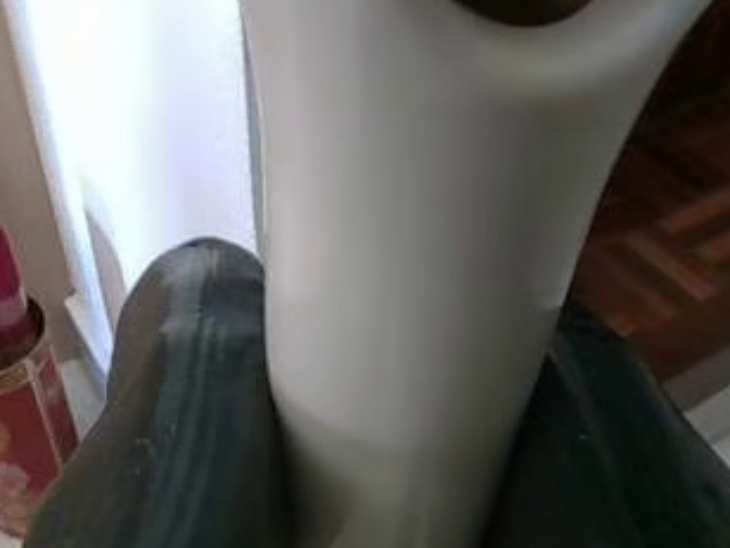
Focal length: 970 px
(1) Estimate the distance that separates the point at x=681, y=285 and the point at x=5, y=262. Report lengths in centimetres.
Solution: approx 59.1 cm
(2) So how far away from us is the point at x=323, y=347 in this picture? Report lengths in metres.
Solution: It's 0.066 m away.
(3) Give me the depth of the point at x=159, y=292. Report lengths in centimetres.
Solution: Roughly 8.1 cm.
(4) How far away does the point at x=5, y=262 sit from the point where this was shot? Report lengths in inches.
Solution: Close to 29.6 in.
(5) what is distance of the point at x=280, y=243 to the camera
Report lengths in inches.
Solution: Close to 2.5 in.
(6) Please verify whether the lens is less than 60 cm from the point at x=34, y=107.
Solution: no
